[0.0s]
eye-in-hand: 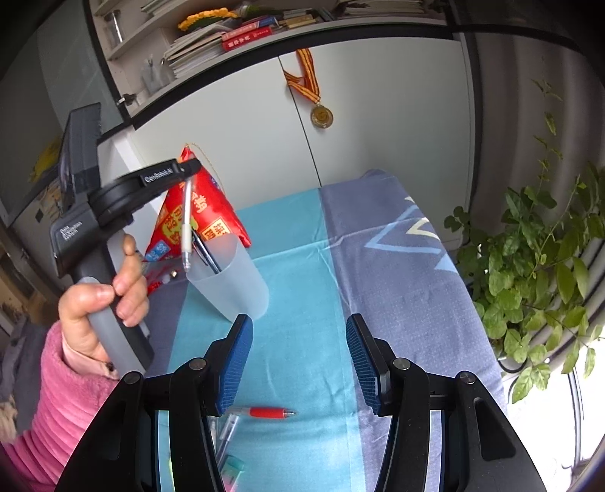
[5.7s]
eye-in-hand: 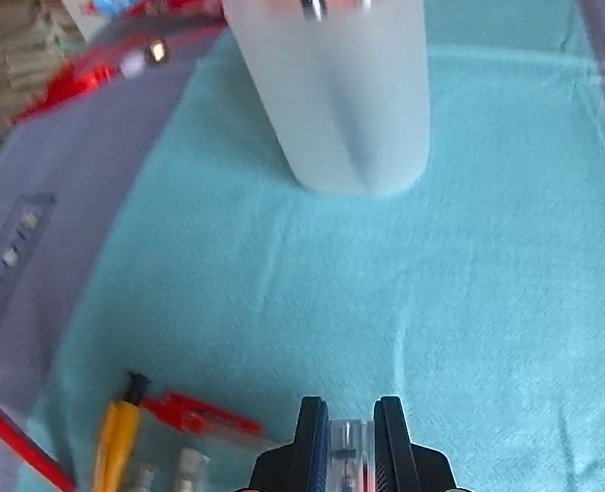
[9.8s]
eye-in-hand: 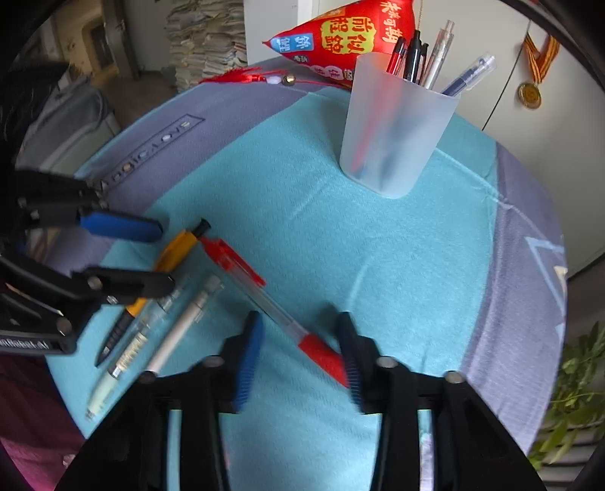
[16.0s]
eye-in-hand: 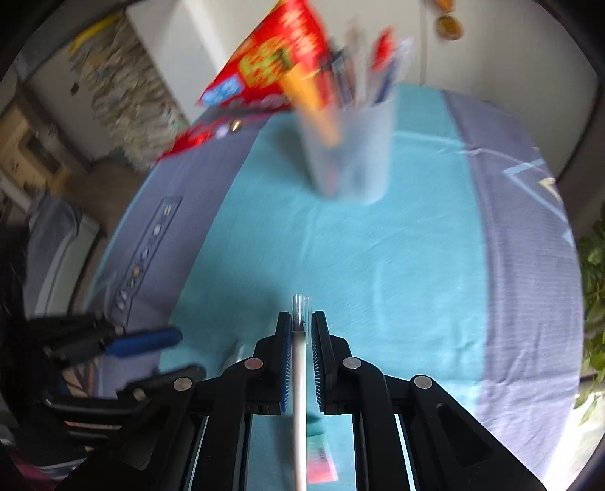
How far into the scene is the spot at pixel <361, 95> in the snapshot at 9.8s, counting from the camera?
11cm
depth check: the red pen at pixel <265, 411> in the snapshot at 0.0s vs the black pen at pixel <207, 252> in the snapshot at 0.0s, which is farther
the black pen
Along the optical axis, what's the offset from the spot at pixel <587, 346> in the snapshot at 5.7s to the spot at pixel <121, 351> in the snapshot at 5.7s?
5cm
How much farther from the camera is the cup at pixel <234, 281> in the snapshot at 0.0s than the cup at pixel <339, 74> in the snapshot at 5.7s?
9cm
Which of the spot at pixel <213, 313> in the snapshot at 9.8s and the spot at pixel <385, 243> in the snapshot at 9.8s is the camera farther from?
the spot at pixel <385, 243> in the snapshot at 9.8s
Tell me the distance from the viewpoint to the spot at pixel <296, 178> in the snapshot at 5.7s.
22cm
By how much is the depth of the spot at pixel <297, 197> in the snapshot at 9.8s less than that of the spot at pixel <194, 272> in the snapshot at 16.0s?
3cm
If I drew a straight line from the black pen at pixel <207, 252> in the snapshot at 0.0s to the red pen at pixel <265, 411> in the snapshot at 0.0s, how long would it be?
19cm
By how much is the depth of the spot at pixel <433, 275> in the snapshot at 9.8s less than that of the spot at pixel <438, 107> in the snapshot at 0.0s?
33cm
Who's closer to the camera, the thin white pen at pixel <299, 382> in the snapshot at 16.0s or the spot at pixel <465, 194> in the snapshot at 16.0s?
the thin white pen at pixel <299, 382> in the snapshot at 16.0s
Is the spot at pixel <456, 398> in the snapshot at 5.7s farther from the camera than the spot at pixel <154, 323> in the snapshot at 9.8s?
yes
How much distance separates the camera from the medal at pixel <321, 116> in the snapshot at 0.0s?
52cm
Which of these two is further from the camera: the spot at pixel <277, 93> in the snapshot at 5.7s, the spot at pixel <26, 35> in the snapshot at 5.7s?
the spot at pixel <26, 35> in the snapshot at 5.7s
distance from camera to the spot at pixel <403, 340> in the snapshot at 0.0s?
22cm
